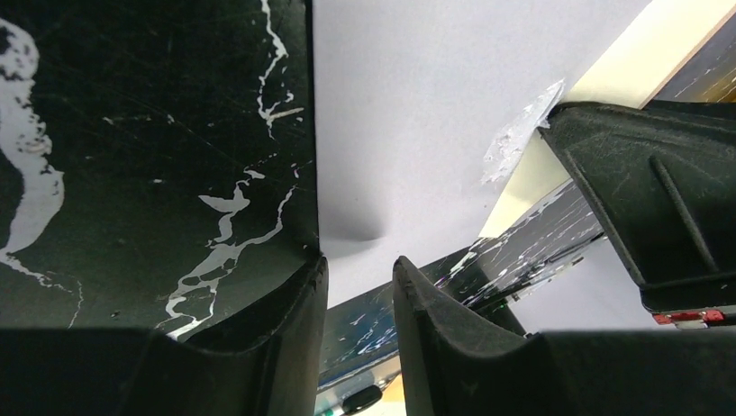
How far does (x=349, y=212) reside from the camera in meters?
0.13

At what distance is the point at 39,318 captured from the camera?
9.4 centimetres

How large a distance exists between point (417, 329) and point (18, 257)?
81 mm

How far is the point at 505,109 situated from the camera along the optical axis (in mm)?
120

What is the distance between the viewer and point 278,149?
0.290 ft

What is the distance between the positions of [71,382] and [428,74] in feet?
0.28

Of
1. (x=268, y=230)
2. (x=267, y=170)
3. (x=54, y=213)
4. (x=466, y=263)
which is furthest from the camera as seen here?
(x=466, y=263)

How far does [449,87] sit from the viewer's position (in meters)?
0.10

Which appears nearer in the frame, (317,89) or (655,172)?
(317,89)

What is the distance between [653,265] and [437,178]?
0.09m

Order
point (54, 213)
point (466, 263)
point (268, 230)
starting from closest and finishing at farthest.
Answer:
point (54, 213), point (268, 230), point (466, 263)

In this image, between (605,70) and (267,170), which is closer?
(267,170)

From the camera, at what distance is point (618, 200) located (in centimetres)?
13.9

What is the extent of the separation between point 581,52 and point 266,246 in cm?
11.1

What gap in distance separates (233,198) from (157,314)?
5.7 centimetres

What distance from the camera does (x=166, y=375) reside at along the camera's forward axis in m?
0.04

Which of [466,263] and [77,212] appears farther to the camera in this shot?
[466,263]

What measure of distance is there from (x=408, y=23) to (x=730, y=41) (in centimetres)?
19.3

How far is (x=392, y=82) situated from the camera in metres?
0.09

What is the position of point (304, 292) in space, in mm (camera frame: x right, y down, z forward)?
(-16, 22, 100)

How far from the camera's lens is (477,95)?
10.7 centimetres

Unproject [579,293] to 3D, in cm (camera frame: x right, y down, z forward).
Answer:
(42.3, 17.0, 77.5)

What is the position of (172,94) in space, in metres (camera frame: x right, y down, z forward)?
(-0.033, -0.019, 0.064)
